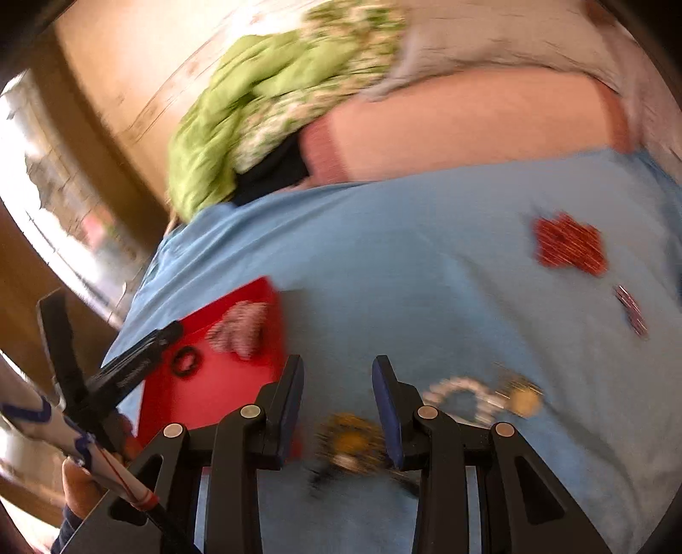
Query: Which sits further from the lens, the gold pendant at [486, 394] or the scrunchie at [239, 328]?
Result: The scrunchie.
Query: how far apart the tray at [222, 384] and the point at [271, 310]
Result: 11.4 centimeters.
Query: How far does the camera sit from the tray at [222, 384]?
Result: 29.1 centimeters.
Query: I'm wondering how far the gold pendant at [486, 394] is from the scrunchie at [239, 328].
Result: 26.8 centimeters.
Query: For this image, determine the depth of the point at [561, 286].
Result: 19.4 centimeters.
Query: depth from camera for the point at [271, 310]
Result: 30.7 centimeters.
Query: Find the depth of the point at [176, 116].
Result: 73.3 centimeters.
